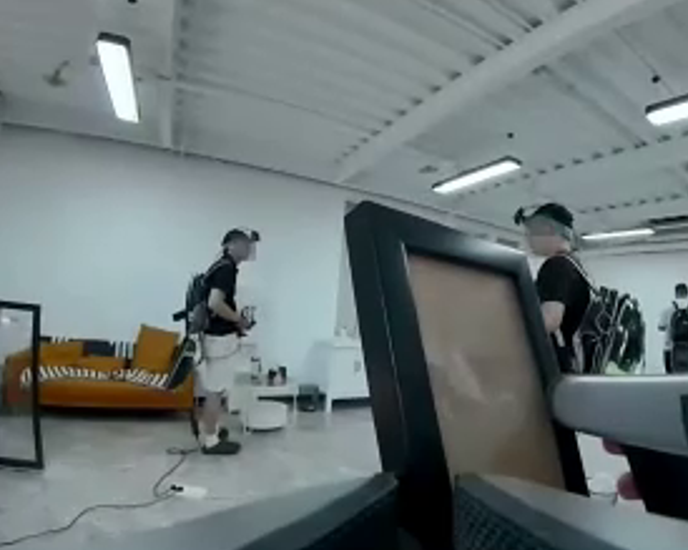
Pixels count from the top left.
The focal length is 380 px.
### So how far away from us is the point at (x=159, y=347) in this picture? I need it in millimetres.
about 3681 mm

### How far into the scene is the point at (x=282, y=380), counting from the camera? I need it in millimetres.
about 3498 mm

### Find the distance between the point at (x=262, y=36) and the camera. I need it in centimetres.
about 227 cm

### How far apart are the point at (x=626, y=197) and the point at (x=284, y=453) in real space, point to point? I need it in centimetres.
about 482 cm

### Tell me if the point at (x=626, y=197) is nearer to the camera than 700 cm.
yes

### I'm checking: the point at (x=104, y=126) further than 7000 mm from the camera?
no

